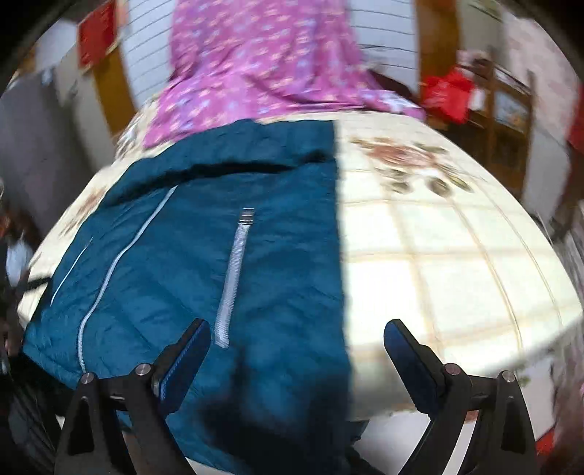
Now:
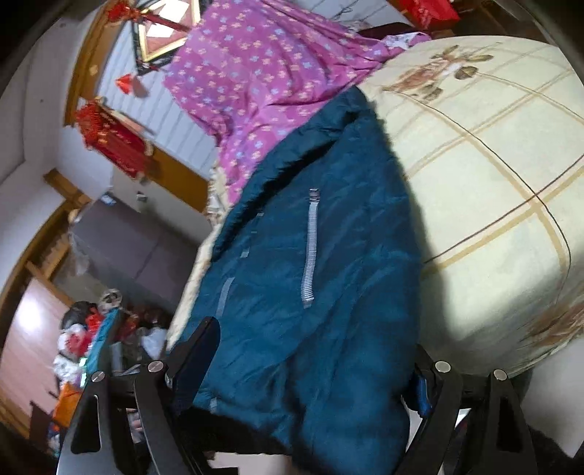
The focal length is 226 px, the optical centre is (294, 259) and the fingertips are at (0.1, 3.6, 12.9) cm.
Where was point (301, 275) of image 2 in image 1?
[215, 309]
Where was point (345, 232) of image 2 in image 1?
[274, 293]
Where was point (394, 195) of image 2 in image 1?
[338, 288]
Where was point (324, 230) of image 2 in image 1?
[249, 270]
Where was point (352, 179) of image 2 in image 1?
[295, 231]
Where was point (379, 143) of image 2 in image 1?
[333, 209]
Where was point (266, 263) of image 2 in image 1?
[175, 265]
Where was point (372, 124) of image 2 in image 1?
[333, 179]
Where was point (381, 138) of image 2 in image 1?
[336, 197]
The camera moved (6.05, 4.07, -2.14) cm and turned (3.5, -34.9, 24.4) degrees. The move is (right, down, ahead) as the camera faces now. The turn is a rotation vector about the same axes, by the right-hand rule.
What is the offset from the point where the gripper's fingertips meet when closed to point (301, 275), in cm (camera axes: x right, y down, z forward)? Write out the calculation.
Match in image 1: (215, 309)
Lens distortion: small
With the camera's turn undone = (215, 309) rotated by (-3.5, 34.9, -24.4) degrees = (385, 323)
Shift in x = 385 − 301 = 84 px
Pixels from centre = 385 − 294 = 91 px
Depth = (focal length × move right − pixels from centre × move ahead) ÷ shift = (226 × 6.05 − 91 × (-2.14)) ÷ 84 = (1367.3 − (-194.74)) ÷ 84 = 1562.04 ÷ 84 = 18.6 cm
Right of the camera = (x − centre x) × depth ÷ focal length = (301 − 294) × 18.6 ÷ 226 = 0.6 cm
Down from the camera = (y − centre y) × depth ÷ focal length = (275 − 259) × 18.6 ÷ 226 = 1.3 cm
From the fingertips = (right, down, depth) − fingertips = (0.6, 1.3, 18.6) − (0.1, 3.6, 12.9) = (0.5, -2.3, 5.7) cm
Between the fingers? no
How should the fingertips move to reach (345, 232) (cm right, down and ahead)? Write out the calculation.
Match in image 1: (274, 293)
Lens distortion: small
With the camera's turn undone = (274, 293) rotated by (-3.5, 34.9, -24.4) degrees = (444, 287)
Shift in x = 444 − 345 = 99 px
Pixels from centre = 444 − 294 = 150 px
Depth = (focal length × move right − pixels from centre × move ahead) ÷ shift = (226 × 6.05 − 150 × (-2.14)) ÷ 99 = (1367.3 − (-321)) ÷ 99 = 1688.3 ÷ 99 = 17.1 cm
Right of the camera = (x − centre x) × depth ÷ focal length = (345 − 294) × 17.1 ÷ 226 = 3.9 cm
Down from the camera = (y − centre y) × depth ÷ focal length = (232 − 259) × 17.1 ÷ 226 = -2.0 cm
From the fingertips = (right, down, depth) − fingertips = (3.9, -2.0, 17.1) − (0.1, 3.6, 12.9) = (3.8, -5.6, 4.2) cm
Between the fingers? no
